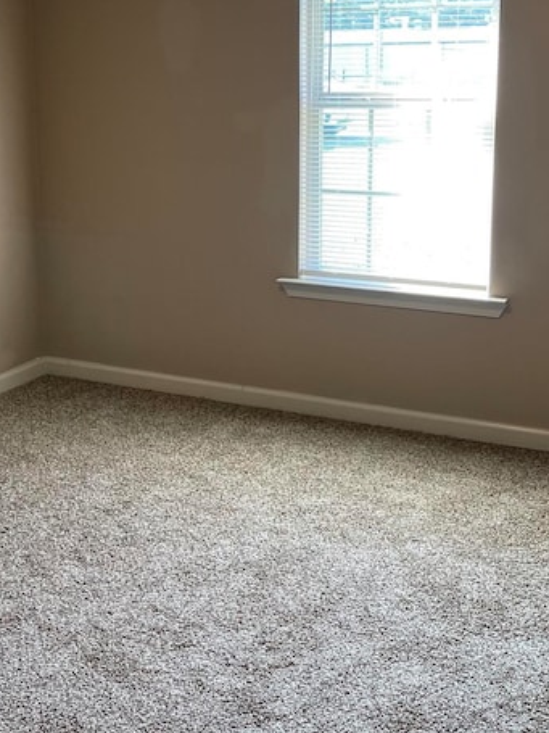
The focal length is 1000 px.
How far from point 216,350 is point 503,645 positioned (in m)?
2.05

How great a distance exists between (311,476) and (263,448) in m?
0.30

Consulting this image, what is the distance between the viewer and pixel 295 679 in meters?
2.46

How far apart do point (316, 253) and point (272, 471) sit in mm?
947

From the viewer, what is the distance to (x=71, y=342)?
465cm

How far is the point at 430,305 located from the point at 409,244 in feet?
0.82

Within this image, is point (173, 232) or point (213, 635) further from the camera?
point (173, 232)

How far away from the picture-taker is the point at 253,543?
310cm

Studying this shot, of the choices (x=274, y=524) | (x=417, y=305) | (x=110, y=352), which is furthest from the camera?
(x=110, y=352)

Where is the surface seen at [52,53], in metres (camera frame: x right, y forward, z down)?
(-0.99, 4.31, -1.39)

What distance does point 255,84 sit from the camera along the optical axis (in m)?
3.93

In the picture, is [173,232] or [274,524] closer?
[274,524]

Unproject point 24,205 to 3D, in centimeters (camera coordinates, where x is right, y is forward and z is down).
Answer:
(-113, 448, -73)

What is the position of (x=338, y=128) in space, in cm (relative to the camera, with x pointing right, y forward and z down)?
(25, 385, -93)

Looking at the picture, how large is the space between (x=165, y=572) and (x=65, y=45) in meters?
2.48

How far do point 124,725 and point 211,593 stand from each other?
1.89 feet

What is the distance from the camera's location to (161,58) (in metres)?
4.08

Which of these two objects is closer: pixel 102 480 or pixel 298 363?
pixel 102 480

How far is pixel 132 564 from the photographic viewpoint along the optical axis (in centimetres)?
297

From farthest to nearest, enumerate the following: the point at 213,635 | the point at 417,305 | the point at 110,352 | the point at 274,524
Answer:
the point at 110,352
the point at 417,305
the point at 274,524
the point at 213,635

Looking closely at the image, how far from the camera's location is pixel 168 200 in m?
4.25

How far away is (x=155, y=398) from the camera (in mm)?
4373

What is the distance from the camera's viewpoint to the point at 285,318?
4150mm
